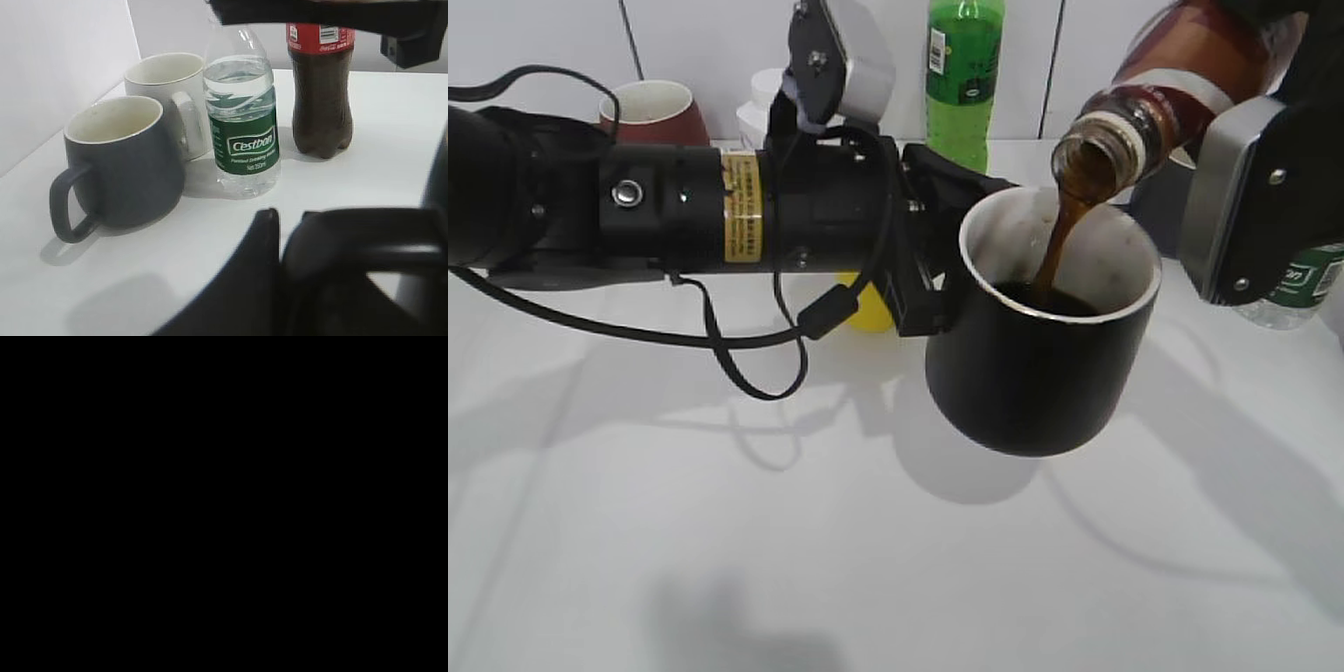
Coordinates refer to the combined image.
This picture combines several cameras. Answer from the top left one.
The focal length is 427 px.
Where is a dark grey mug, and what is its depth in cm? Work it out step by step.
Location: (123, 163)
Endpoints: (53, 181), (180, 149)
Size in the image = sqrt((180 - 53)**2 + (181 - 149)**2) = 131 px
True size ~ 10.2 cm
Depth = focal length * true size / size in the image = 427 * 10.2 / 131 = 33.2 cm
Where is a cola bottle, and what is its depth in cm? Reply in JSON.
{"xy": [320, 87], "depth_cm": 39.7}
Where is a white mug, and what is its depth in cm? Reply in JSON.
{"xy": [169, 92], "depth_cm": 40.7}
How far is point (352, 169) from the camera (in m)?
0.411
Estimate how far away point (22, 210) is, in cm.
39.3
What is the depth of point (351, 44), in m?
0.389
